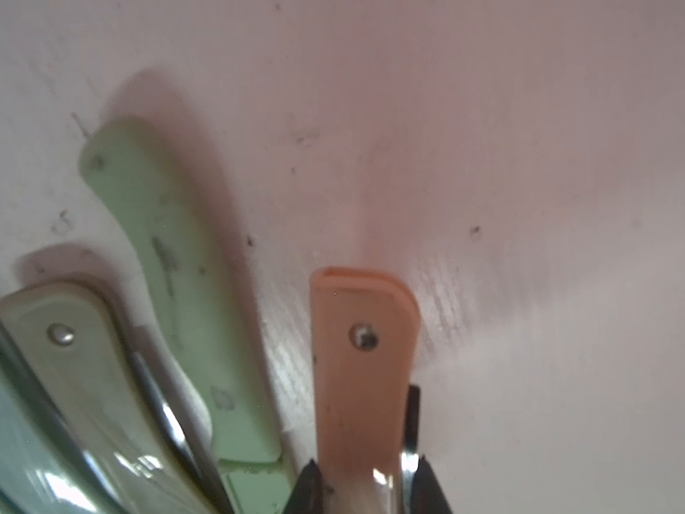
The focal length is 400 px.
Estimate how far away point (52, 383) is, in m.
0.097
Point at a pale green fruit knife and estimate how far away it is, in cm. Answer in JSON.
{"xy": [128, 168], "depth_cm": 7.7}
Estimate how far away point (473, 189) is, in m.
0.096
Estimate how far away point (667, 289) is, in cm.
11.1
